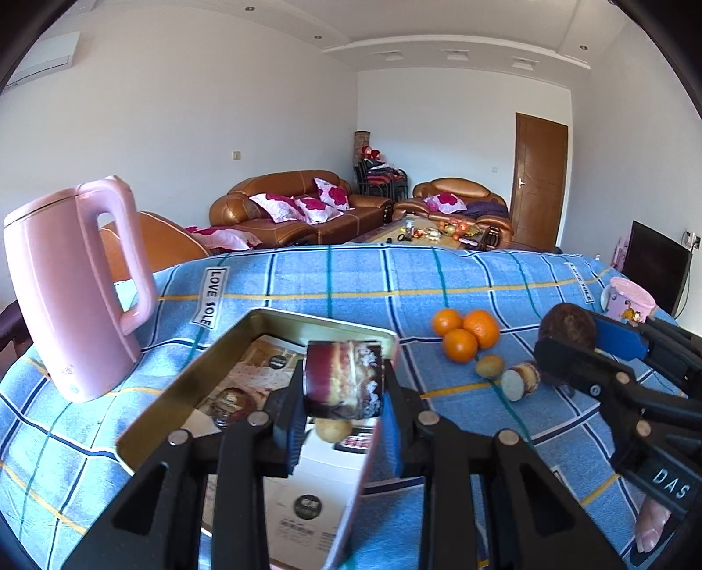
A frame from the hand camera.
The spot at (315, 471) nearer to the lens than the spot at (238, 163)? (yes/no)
yes
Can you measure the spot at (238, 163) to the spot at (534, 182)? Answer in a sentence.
Measured in 3D, the distance from the spot at (238, 163) to the spot at (534, 182) is 4.02m.
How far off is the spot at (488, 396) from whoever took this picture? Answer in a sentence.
The z-distance from the camera to the spot at (488, 396) is 0.21m.
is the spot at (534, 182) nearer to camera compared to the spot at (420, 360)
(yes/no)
no
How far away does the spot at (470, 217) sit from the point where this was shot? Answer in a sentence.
The spot at (470, 217) lies at roughly 2.93m from the camera.
